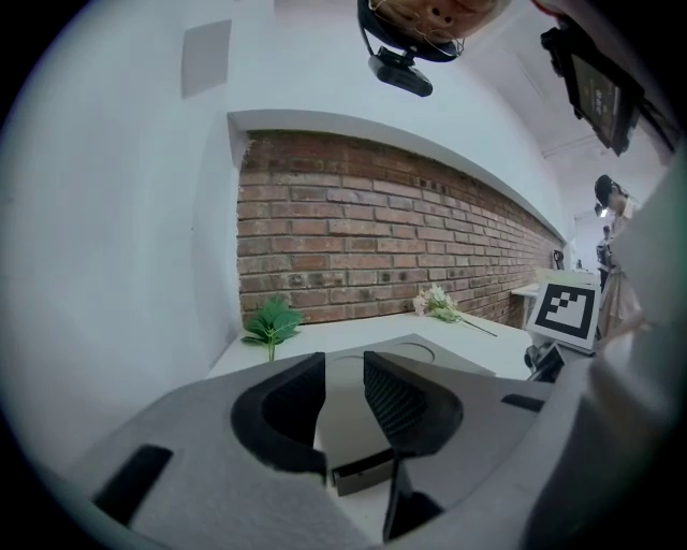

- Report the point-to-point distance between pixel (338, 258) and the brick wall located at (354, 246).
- approx. 71 millimeters
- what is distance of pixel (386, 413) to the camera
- approx. 78 millimeters
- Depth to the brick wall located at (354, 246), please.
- approx. 556 millimeters
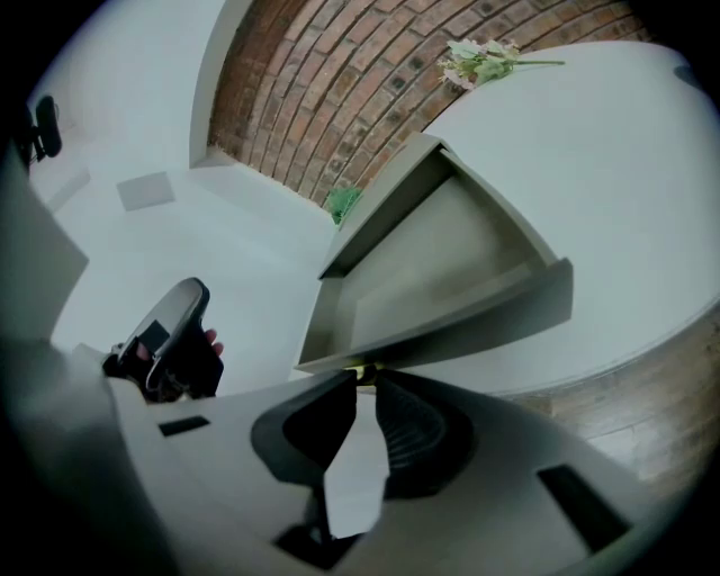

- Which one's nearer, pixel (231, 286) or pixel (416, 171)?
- pixel (416, 171)
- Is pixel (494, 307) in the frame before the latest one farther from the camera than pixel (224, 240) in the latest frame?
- yep
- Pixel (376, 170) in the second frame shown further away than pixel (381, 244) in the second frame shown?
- yep
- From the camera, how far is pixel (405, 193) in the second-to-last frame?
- approx. 607 millimeters
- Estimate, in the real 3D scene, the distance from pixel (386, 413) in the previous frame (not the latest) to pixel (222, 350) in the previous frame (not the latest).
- approx. 424 millimeters
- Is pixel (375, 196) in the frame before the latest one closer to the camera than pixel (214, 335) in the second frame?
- nope
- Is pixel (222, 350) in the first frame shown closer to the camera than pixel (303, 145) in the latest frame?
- yep
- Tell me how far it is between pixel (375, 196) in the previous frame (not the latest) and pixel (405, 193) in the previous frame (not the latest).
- approx. 145 millimeters
